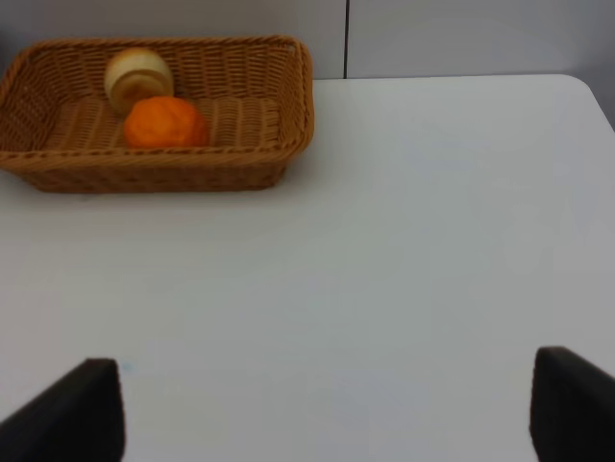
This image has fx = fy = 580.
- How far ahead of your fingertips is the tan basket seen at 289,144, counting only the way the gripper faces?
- About 15.0 inches.
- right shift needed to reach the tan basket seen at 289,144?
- No.
